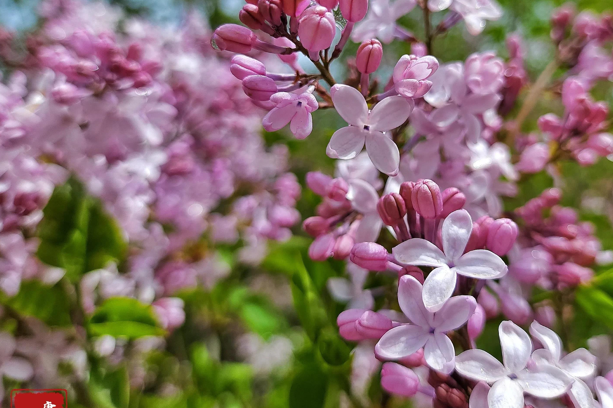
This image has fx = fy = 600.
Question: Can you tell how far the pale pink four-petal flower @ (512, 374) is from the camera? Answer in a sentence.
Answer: The photo places the pale pink four-petal flower @ (512, 374) at a depth of 88 mm.

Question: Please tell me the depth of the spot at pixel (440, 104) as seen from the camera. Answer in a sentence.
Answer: From the viewpoint of this photo, the spot at pixel (440, 104) is 115 mm away.

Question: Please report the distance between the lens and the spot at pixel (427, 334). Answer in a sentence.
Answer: The spot at pixel (427, 334) appears at a camera distance of 91 mm.

